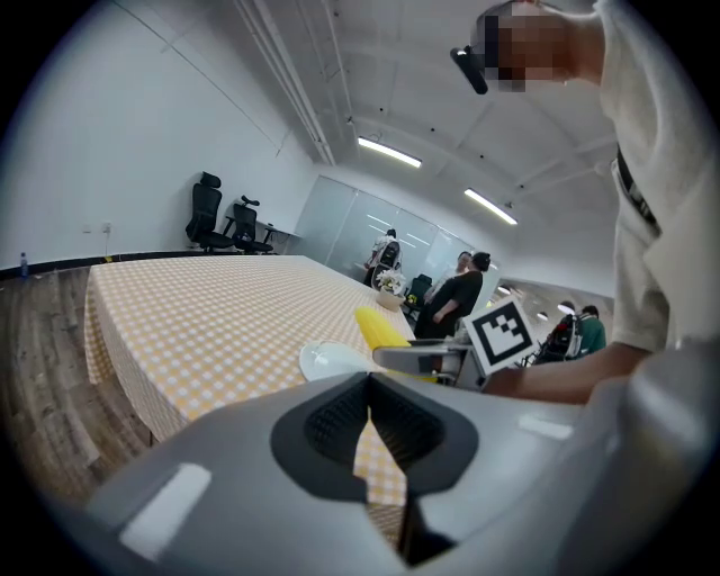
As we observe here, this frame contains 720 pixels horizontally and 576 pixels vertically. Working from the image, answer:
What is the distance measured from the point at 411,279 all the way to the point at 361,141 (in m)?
3.082

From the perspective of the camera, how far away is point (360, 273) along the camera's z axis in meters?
3.987

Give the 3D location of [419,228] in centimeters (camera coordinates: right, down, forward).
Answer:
(133.7, -136.3, 381.2)

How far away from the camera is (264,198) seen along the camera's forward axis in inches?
106.03

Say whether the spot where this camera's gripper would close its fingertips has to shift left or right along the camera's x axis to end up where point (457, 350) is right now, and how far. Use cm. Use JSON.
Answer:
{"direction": "right", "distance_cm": 9.9}

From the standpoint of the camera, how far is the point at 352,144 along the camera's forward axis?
3406 millimetres

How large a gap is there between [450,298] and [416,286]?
222.1cm

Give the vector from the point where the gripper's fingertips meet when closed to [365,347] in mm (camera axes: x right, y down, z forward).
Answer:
(-2, 104, 312)

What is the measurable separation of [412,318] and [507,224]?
3723 millimetres

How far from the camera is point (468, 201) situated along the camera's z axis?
364.8 centimetres

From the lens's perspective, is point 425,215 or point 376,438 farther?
point 425,215

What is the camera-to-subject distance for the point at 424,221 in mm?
3783

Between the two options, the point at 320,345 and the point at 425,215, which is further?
the point at 425,215

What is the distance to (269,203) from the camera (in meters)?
2.859

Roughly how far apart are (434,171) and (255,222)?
4.062m

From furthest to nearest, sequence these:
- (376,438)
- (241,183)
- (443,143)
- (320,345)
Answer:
(443,143) → (241,183) → (320,345) → (376,438)

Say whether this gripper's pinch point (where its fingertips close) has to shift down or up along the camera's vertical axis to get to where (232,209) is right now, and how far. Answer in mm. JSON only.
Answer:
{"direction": "up", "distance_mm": 1251}

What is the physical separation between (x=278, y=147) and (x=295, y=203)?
4.407 feet

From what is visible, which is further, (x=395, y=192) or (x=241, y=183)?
(x=395, y=192)

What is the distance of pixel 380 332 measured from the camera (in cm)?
23.7

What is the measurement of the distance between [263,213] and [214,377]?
3513 mm

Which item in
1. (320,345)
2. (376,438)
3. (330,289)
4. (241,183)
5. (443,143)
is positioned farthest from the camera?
(443,143)

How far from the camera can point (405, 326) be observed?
74.7 centimetres

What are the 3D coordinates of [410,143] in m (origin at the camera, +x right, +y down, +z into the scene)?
(1.013, -3.070, 2.937)

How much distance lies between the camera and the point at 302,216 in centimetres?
390.3

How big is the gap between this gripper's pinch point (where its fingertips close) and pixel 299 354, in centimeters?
21.7

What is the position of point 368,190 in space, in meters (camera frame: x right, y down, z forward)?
(0.135, -2.299, 3.761)
